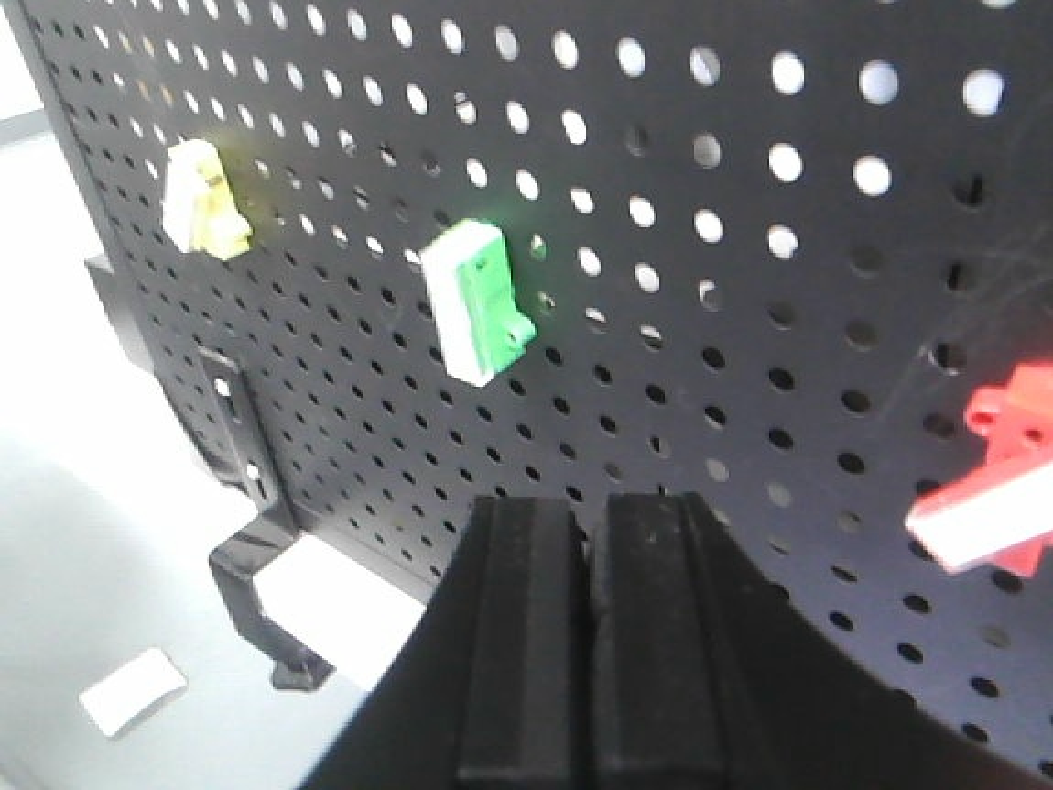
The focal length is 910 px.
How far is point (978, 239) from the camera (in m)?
0.16
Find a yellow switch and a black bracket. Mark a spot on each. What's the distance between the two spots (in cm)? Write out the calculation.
Yellow switch: at (202, 217), depth ≈ 29.3 cm
Black bracket: at (253, 547), depth ≈ 42.0 cm
Gap in the image plane ≈ 14.1 cm
Depth gap = 42.0 - 29.3 = 12.7 cm
Distance = √(gap in the image plane² + depth gap²) = √(14.1² + 12.7²) = 19.0 cm
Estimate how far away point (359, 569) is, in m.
0.40
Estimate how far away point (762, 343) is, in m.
0.20
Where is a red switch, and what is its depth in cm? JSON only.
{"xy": [1048, 482], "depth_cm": 15.6}
